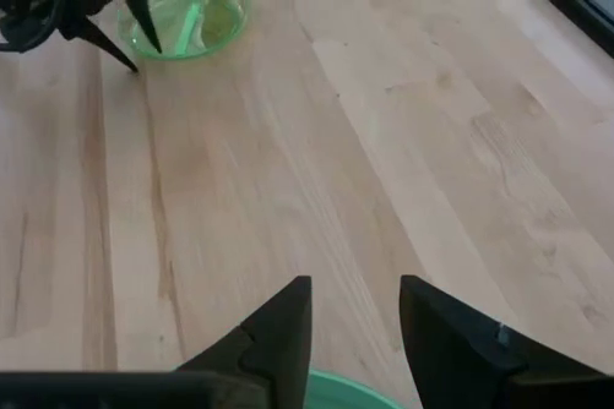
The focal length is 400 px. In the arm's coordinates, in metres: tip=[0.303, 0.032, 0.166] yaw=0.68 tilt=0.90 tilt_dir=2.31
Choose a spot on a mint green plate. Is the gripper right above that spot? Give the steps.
Mint green plate: at (347, 408)
Spot straight below the gripper: (351, 378)
Offset right in the image ≈ -0.003 m
Offset up in the image ≈ -0.015 m
Image right, in the arm's axes = (cos(yaw), sin(yaw)) = (cos(0.68), sin(0.68)) = (0.778, 0.629)
Image up, in the arm's axes = (-sin(yaw), cos(yaw)) = (-0.629, 0.778)
Move = offset right * image right + offset up * image up = -0.003 * (0.778, 0.629) + (-0.015) * (-0.629, 0.778) = (0.007, -0.014) m
Target = tip + move = (0.303, 0.032) + (0.007, -0.014) = (0.310, 0.018) m
Distance to move = sqrt(0.007^2 + (-0.014)^2) = 0.016 m
Lined up (within 0.02 m)? 0.016 < 0.02, so yes
